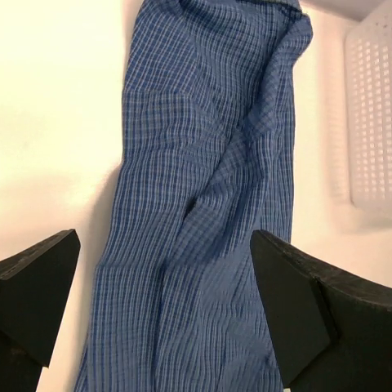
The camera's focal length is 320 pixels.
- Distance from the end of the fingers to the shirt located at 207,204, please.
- 177 mm
